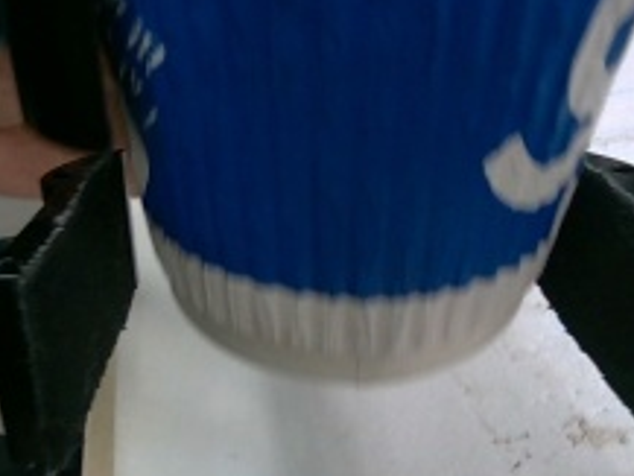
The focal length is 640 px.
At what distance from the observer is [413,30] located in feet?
0.26

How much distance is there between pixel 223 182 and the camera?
0.10 m

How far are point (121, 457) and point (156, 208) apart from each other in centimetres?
17.7

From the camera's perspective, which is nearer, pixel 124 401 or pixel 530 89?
pixel 530 89

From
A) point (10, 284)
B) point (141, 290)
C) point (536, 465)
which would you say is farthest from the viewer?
point (141, 290)

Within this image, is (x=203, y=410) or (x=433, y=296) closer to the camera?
(x=433, y=296)

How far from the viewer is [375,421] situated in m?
0.25

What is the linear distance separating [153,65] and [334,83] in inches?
1.13

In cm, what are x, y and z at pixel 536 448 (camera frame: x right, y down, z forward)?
(7.9, 7.6, 23.4)

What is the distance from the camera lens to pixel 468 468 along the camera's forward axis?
228mm

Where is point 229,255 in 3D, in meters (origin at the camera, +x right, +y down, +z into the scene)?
(-0.015, 0.003, 0.107)

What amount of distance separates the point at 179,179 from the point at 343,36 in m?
0.04

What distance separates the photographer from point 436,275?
0.11m

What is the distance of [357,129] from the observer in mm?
89

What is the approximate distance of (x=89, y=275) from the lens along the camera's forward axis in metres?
0.09

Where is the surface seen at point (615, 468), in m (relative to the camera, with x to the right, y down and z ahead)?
(0.103, 0.080, 0.225)

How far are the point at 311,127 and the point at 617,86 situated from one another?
1.503 ft

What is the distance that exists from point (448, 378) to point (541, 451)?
45 millimetres

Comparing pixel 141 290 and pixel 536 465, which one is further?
pixel 141 290

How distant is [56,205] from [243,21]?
0.120ft

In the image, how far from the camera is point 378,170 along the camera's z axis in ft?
0.30

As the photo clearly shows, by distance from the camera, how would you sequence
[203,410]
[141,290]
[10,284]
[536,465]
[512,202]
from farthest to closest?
[141,290] > [203,410] > [536,465] > [512,202] > [10,284]

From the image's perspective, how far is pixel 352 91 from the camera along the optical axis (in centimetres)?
8.5
